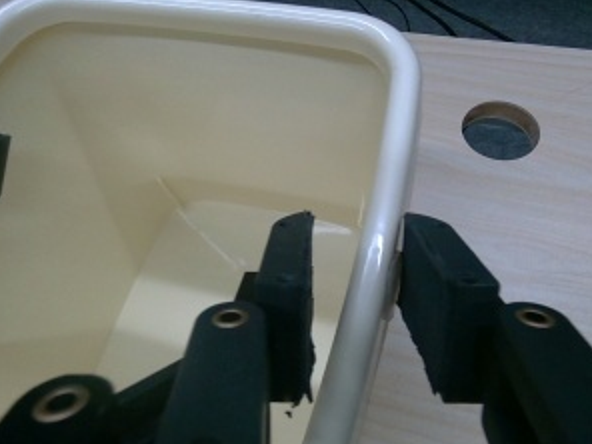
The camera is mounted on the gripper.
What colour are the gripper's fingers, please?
The gripper's fingers are black.

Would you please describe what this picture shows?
A gripper's two dark jaws are positioned on either side of the rim of an empty, cream-coloured plastic bin on a light wooden surface with a round hole in it.

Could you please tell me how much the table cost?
The photo can't show that.

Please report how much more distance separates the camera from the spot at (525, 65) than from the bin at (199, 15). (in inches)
5.8

